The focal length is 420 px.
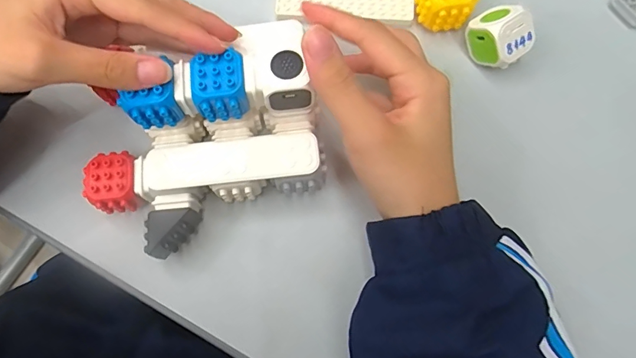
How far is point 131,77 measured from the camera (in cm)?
21.8

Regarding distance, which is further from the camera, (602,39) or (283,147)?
(602,39)

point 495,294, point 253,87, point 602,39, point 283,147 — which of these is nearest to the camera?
point 495,294

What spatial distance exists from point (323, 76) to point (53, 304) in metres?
0.338

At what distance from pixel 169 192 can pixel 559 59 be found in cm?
29.3

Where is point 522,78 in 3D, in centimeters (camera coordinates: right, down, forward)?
(14.7, -7.3, 32.4)

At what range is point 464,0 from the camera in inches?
11.77

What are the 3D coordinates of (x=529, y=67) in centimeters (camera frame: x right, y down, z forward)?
(15.3, -8.2, 32.6)

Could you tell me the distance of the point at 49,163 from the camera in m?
0.293

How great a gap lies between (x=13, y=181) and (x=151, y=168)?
0.122 meters

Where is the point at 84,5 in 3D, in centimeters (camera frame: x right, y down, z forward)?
(-12.0, -8.9, 20.6)

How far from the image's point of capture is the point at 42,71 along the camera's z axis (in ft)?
0.643

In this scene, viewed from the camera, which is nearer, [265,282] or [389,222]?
[389,222]

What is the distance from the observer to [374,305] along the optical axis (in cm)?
22.8

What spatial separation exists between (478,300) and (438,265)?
23mm

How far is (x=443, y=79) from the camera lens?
0.232 meters

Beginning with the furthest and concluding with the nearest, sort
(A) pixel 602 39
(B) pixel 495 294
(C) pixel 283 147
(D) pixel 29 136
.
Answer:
(A) pixel 602 39 > (D) pixel 29 136 > (C) pixel 283 147 > (B) pixel 495 294

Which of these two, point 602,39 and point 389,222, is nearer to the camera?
point 389,222

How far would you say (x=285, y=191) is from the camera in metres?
0.293

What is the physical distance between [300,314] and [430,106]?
6.12 inches

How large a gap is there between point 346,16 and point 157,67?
0.354ft

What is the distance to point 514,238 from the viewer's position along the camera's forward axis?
0.847 feet

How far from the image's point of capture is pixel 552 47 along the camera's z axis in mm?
329
